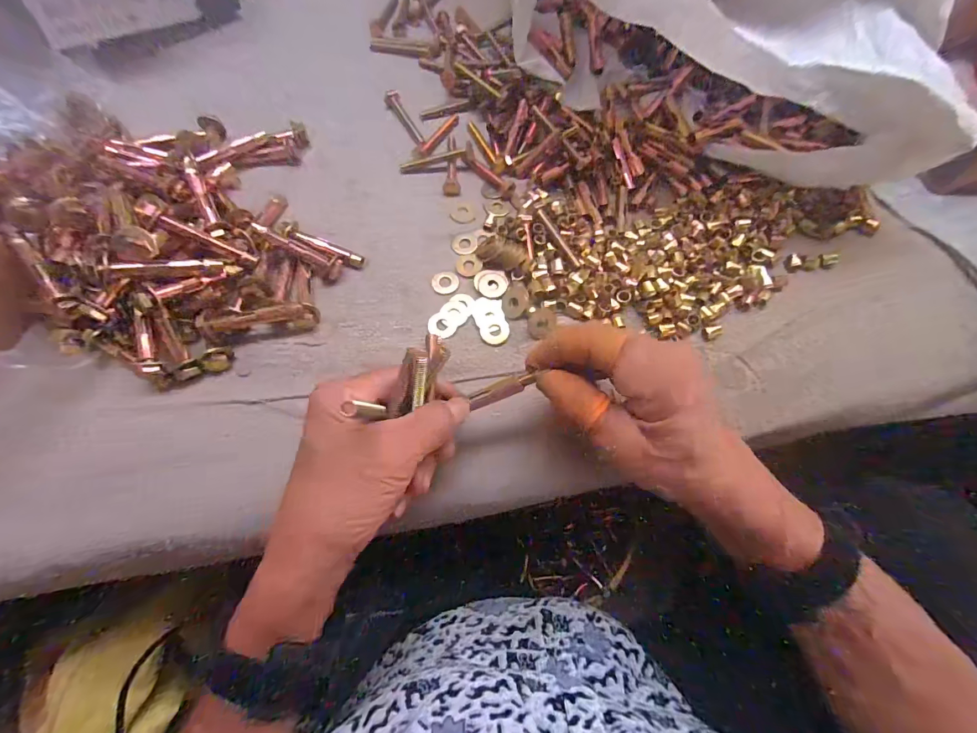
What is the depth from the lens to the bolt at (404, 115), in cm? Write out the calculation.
Edges: (387, 90), (419, 146)
Actual size parallel to the image plane ≈ 5.7 cm
Apparent size = √((419 - 387)² + (146 - 90)²) = 64 px
Focal length ≈ 410 px
Distance from the camera = focal length × actual size / apparent size = 410 × 5.7 / 64 = 36.5 cm
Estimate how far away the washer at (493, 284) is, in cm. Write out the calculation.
Edges: (475, 284), (508, 284)
Actual size parallel to the image plane ≈ 2.4 cm
Apparent size = 508 - 475 = 33 px
Distance from the camera = focal length × actual size / apparent size = 410 × 2.4 / 33 = 29.8 cm
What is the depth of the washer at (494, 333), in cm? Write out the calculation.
Edges: (478, 330), (510, 330)
Actual size parallel to the image plane ≈ 2.2 cm
Apparent size = 510 - 478 = 32 px
Distance from the camera = focal length × actual size / apparent size = 410 × 2.2 / 32 = 28.2 cm
